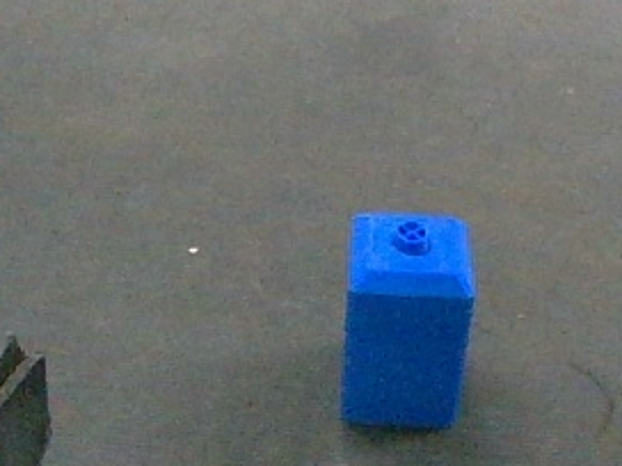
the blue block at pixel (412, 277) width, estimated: 4 cm
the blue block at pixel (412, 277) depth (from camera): 32 cm
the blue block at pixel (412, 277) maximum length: 8 cm
